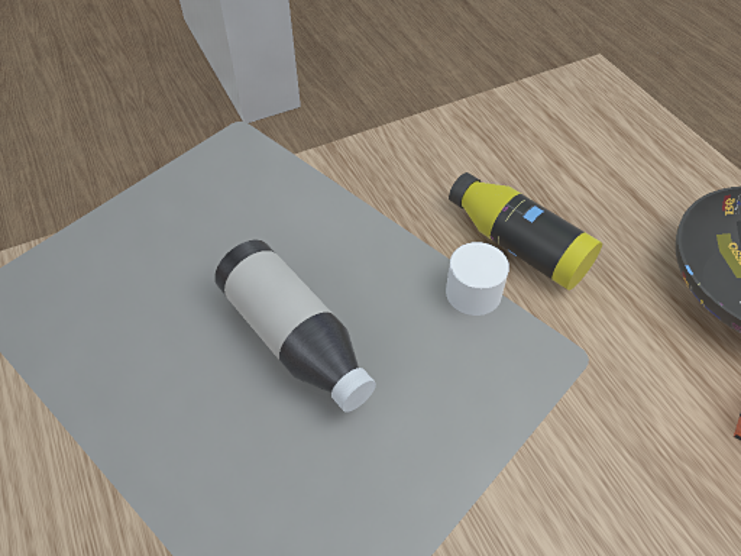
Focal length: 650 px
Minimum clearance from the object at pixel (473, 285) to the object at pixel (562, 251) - 2 cm
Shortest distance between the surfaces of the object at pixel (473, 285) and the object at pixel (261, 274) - 9 cm
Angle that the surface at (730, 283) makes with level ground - 0 degrees
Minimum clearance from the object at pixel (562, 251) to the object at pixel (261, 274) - 16 cm
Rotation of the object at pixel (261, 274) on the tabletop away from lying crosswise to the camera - 51 degrees
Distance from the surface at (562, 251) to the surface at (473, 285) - 8 cm
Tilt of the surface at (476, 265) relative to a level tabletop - 0 degrees
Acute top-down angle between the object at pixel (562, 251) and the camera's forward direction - 46 degrees
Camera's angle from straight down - 37 degrees
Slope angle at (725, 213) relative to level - 51 degrees
